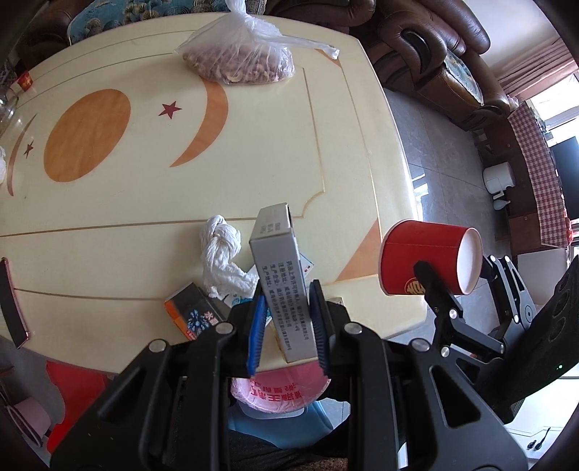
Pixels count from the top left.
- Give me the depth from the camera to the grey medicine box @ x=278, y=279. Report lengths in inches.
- 4.0 inches
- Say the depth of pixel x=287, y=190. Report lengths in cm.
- 32.0 centimetres
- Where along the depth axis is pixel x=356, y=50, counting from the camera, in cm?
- 44.5 centimetres
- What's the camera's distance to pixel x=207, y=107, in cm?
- 30.2 centimetres
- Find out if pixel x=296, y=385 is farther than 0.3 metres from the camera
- yes
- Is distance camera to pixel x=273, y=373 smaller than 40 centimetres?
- no
